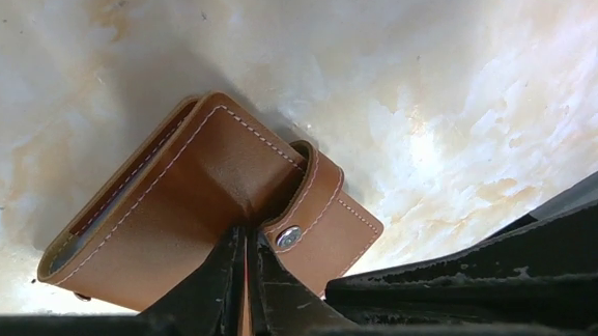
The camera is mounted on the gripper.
Input: The gripper tips — how far from the card holder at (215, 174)? Use centimetres.
Output: 2.8
